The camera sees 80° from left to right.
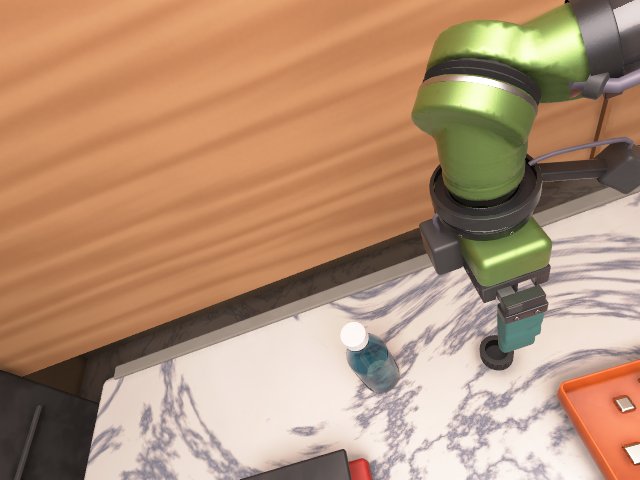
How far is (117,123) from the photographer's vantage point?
42.1cm

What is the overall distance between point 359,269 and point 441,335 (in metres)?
1.076

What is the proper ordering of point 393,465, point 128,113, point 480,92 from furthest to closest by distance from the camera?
1. point 393,465
2. point 128,113
3. point 480,92

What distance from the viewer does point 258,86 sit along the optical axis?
1.373 ft

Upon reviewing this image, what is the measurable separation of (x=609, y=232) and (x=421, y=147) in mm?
354

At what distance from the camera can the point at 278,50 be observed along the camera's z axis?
0.395 metres

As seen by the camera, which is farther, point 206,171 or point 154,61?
point 206,171

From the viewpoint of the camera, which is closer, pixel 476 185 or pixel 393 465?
pixel 476 185

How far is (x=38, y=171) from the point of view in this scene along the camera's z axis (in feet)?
1.464

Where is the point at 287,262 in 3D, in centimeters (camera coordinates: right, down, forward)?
(-5.6, 3.9, 65.4)

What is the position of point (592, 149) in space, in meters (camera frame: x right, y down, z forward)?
(0.419, -0.139, 0.582)

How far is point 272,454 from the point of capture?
0.584 meters

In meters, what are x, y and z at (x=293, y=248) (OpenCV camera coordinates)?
(-0.044, 0.014, 0.629)

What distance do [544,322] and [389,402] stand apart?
0.850ft

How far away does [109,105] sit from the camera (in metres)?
0.405

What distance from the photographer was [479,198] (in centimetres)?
23.5

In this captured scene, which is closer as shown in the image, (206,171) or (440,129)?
(440,129)

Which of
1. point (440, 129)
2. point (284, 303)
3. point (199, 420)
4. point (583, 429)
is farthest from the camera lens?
point (284, 303)

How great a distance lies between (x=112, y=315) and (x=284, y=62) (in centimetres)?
53.8

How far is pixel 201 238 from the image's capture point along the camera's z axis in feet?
1.885

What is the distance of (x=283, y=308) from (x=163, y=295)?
0.218m

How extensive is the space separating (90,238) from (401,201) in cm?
46.0

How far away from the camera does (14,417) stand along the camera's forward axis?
2.367ft
